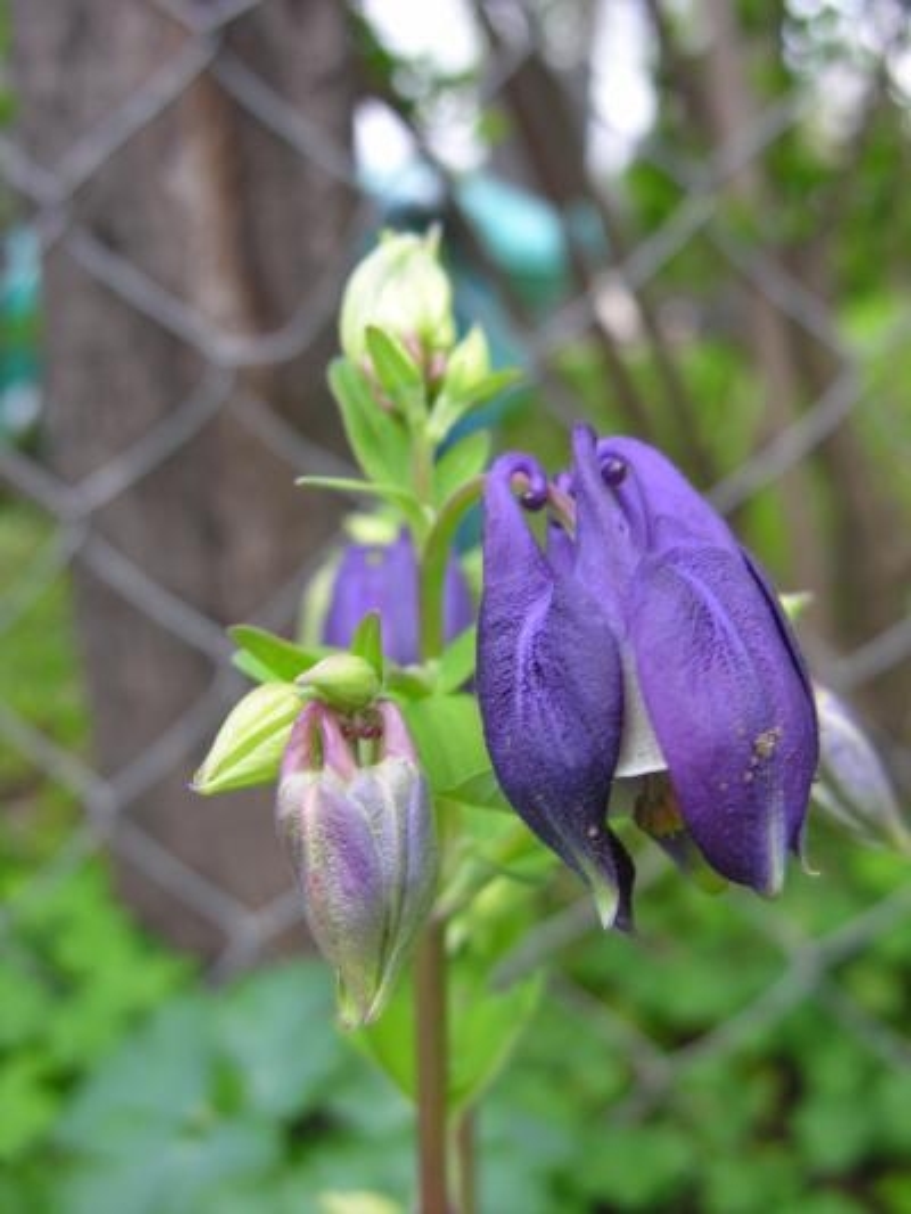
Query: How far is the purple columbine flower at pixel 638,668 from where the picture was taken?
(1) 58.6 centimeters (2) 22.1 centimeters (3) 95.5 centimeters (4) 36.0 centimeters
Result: 2
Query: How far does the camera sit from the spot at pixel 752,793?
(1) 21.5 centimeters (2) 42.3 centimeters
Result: 1
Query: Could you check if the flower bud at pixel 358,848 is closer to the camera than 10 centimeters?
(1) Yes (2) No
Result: 2
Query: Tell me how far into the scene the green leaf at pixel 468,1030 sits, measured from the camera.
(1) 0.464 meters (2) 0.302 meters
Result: 2
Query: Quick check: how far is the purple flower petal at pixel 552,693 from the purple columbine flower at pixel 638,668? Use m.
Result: 0.009 meters.
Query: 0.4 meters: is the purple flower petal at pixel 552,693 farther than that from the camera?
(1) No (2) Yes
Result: 1
